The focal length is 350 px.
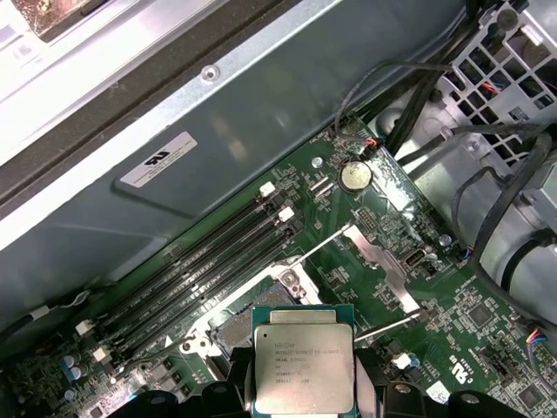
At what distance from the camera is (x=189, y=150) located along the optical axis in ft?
0.454

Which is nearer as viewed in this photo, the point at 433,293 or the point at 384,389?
the point at 384,389

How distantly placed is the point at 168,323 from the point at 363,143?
0.182m

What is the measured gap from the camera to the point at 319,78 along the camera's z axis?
160mm

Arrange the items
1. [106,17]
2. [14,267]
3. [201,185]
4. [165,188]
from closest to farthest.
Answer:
[14,267] → [165,188] → [201,185] → [106,17]

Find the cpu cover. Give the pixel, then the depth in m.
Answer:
[380, 262], 0.230 m

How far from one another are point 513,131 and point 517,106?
17mm

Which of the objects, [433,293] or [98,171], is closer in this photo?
[98,171]

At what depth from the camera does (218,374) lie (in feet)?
0.741

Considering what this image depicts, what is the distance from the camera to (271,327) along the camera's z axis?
149mm

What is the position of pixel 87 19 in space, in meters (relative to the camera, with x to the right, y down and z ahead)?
(-0.159, -0.163, 0.285)

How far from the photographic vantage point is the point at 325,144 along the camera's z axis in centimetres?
24.2

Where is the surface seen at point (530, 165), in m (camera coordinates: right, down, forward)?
(0.121, -0.023, 0.162)

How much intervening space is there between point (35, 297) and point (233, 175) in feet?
0.399

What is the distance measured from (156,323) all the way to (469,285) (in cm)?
21.2

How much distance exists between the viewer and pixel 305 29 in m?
0.094

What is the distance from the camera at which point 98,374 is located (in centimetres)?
23.1

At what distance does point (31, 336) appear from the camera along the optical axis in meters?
0.218
